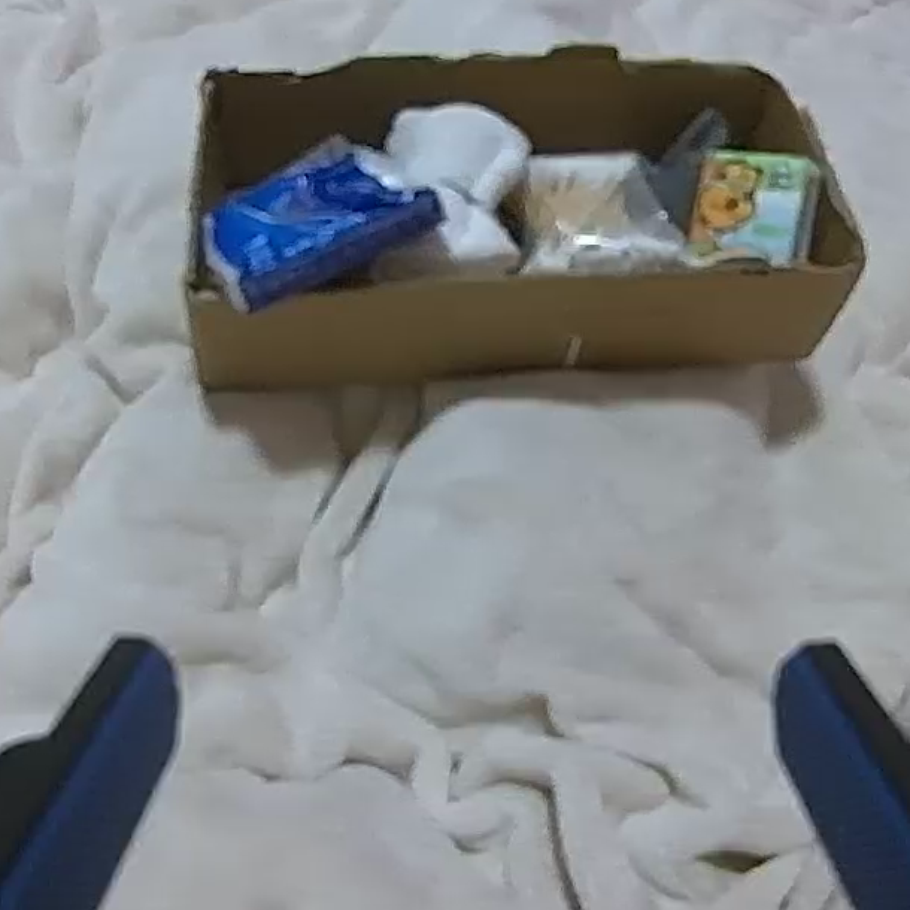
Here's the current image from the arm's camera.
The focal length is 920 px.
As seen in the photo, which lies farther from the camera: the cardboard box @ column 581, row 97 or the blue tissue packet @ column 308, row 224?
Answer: cardboard box
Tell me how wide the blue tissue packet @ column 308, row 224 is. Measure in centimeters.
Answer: 6.5
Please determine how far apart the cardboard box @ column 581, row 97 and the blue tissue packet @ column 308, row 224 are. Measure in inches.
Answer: 6.6
